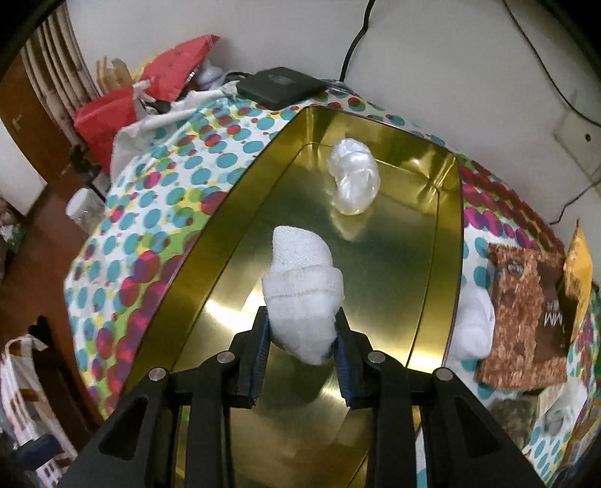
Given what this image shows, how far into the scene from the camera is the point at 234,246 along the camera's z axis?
0.178 metres

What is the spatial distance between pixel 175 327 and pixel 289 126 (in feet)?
0.588

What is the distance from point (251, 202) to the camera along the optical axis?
0.578 feet

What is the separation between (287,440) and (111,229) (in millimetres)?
275

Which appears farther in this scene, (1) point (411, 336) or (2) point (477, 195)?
(2) point (477, 195)

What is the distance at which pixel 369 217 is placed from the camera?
0.190 metres

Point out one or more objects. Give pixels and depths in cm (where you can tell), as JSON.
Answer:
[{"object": "black box", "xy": [278, 88], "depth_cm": 27.0}, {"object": "gold metal tray", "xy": [432, 263], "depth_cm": 16.8}, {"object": "rolled white sock", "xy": [301, 270], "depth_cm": 11.3}, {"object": "knotted clear plastic bag", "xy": [353, 176]}]

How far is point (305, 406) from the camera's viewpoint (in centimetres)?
13.1

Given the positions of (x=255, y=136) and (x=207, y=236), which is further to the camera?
(x=255, y=136)

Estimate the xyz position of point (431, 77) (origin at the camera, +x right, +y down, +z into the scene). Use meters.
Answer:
(0.170, -0.230, 0.195)

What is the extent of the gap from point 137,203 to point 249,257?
0.166 metres

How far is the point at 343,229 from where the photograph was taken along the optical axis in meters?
0.186

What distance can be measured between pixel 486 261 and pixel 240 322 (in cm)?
23.3

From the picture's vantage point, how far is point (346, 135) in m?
0.205

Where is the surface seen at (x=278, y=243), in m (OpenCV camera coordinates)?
(-0.012, -0.006, 0.129)

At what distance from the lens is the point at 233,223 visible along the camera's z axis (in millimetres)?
162

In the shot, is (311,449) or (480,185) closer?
(311,449)

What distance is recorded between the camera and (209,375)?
6.7 centimetres
